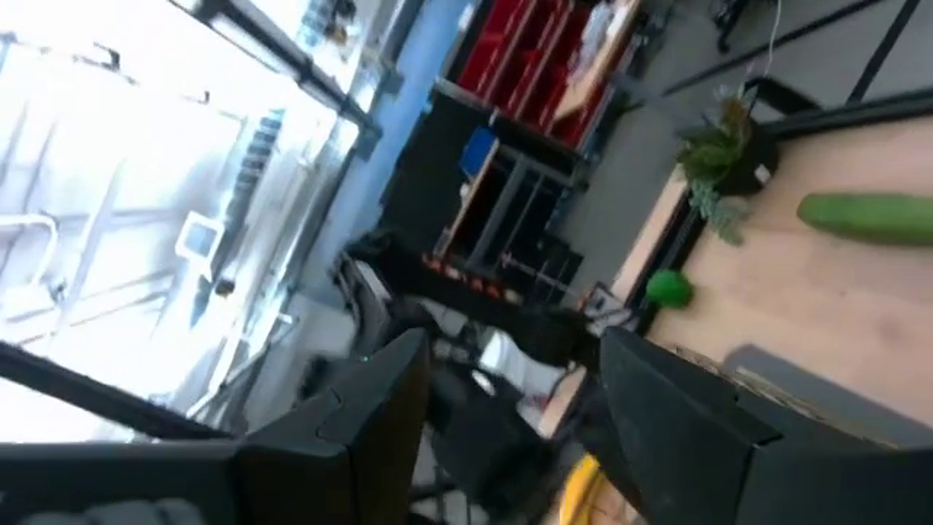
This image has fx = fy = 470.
<question>Say how far the tool tip is from the cucumber at (869, 218).</question>
<answer>Approximately 415mm.</answer>
